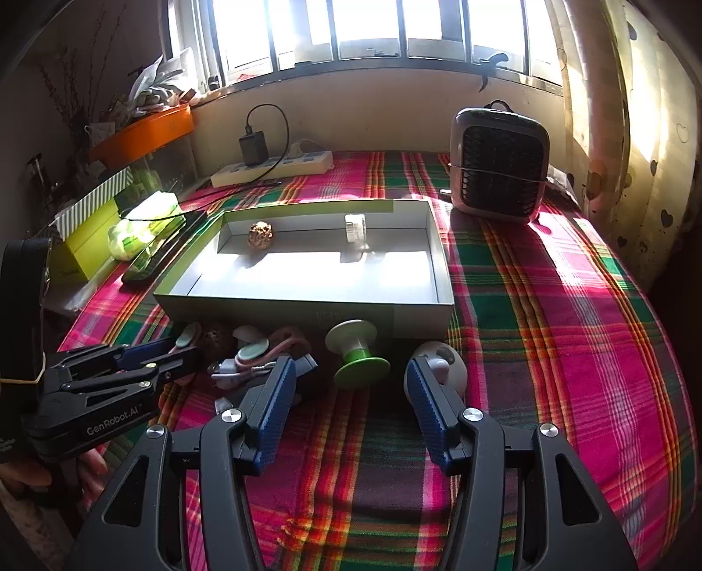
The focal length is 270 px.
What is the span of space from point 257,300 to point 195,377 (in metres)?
0.08

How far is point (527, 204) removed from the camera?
0.811ft

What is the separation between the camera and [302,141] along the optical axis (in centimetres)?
47.9

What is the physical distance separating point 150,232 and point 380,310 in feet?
1.30

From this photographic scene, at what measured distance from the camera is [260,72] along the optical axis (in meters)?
0.47

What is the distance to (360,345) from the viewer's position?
0.516 ft

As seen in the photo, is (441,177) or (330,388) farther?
(441,177)

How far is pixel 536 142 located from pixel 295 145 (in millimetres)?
420

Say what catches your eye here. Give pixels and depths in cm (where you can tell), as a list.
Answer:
- barred window [373, 31]
- grey desk fan heater [499, 162]: 23.3 cm
- black charger [254, 149]: 45.0 cm
- white ball-shaped gadget [443, 361]: 14.1 cm

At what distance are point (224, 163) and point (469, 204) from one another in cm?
59.4

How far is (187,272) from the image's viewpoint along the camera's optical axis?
0.24 m

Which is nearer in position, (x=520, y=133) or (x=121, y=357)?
(x=121, y=357)

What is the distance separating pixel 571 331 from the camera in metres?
0.17

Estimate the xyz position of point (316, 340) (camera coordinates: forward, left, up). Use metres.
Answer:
(0.192, 0.023, -0.033)

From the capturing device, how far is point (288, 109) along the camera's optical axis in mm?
487

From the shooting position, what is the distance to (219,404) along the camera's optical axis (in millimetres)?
136

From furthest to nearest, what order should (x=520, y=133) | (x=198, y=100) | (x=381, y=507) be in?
(x=198, y=100)
(x=520, y=133)
(x=381, y=507)

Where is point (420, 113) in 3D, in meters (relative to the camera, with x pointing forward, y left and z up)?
(0.459, -0.149, 0.378)
